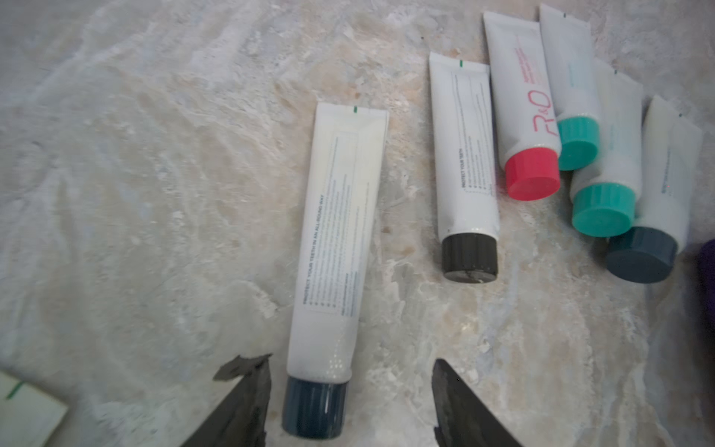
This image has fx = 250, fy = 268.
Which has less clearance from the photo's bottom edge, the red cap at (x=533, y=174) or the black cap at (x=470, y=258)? The black cap
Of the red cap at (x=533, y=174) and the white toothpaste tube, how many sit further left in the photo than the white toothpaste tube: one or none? None
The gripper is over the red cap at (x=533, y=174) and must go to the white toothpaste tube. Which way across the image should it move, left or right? Left
